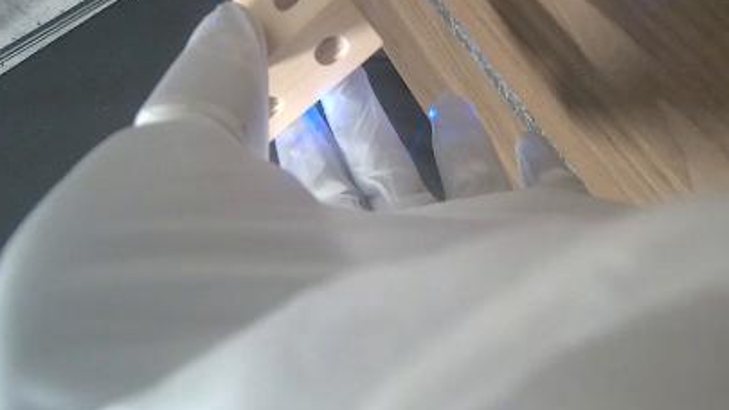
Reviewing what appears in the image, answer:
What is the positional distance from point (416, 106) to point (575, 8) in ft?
1.35

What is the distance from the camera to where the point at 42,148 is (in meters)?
0.73

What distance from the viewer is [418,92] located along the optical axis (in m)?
0.51

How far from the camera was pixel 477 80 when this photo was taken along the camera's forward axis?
0.946ft

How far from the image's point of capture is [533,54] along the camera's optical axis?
0.646 ft

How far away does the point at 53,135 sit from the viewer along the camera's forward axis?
0.73 metres

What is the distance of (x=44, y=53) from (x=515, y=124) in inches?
35.14

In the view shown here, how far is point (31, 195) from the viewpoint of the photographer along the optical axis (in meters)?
0.71

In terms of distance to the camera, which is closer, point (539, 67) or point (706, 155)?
point (706, 155)

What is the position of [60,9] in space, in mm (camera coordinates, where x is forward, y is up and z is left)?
(794, 339, 562)

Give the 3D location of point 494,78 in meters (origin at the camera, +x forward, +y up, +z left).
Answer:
(0.260, 0.079, -0.088)

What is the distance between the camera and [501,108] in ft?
0.91

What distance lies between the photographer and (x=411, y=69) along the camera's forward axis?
0.47 m

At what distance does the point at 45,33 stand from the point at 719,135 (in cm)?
101.0

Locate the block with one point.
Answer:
(301, 11)

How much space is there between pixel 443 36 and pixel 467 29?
0.176 feet
